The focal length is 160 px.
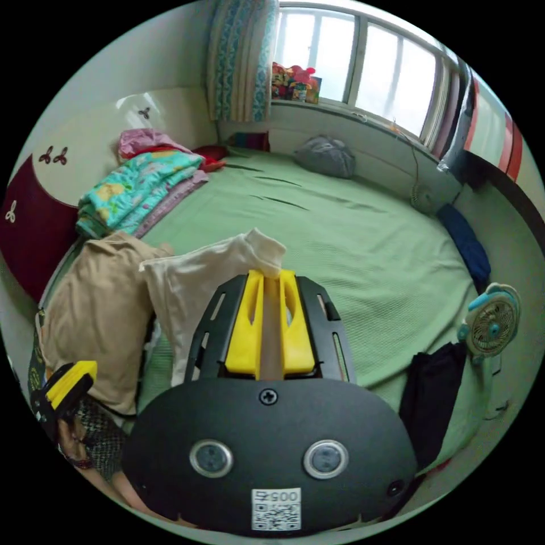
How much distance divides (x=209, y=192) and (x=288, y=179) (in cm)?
41.7

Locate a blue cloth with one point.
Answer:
[465, 241]

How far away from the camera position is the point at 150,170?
432mm

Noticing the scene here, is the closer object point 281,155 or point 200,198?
point 200,198

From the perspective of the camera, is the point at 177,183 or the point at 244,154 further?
the point at 244,154

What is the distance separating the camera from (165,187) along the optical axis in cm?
48.8

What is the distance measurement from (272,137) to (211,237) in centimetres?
108.0

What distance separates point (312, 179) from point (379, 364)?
0.909 metres

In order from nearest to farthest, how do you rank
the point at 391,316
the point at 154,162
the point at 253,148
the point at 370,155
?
the point at 391,316
the point at 154,162
the point at 370,155
the point at 253,148

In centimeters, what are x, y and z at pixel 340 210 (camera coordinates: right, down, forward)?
(29.9, -27.6, 63.6)

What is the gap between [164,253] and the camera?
258mm

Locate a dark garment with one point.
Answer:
[428, 398]

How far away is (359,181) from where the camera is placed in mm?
922

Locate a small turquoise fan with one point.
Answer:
[491,324]

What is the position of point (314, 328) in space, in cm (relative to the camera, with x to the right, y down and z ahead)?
(2.1, 2.7, 7.3)

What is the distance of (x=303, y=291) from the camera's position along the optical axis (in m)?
0.095

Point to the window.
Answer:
(363, 62)

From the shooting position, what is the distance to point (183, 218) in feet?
1.717

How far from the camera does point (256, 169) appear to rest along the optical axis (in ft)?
2.690

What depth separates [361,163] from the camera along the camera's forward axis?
3.007 ft

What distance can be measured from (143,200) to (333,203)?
0.783 meters
